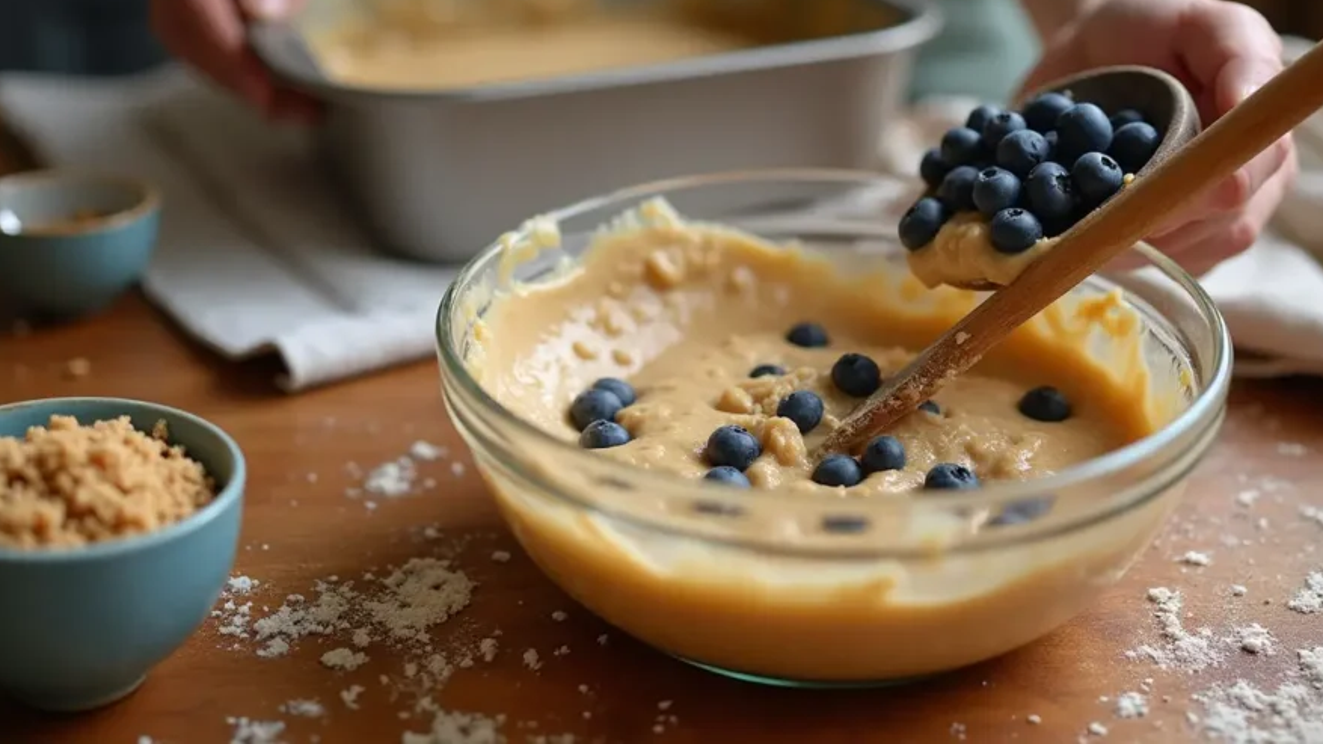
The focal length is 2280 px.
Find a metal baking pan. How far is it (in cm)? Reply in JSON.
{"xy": [617, 109], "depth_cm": 101.0}
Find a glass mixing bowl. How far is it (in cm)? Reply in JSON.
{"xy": [833, 547], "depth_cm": 65.3}
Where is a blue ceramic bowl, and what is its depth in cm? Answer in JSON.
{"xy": [68, 239], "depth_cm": 92.0}
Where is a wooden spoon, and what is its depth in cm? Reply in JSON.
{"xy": [1136, 215], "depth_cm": 71.4}
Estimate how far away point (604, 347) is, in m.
0.85
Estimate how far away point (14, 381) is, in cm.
89.7
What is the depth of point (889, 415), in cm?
75.7
